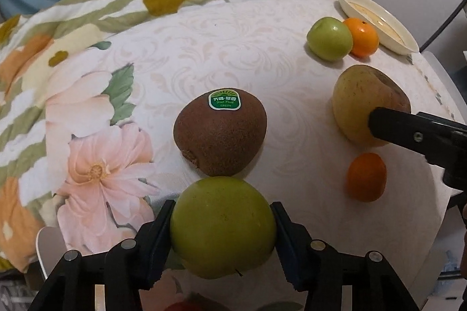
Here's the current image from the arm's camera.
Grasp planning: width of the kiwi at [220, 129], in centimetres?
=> 5.0
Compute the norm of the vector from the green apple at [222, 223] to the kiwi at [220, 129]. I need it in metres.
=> 0.050
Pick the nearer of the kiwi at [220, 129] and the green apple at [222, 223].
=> green apple
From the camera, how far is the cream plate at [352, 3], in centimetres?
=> 29.3
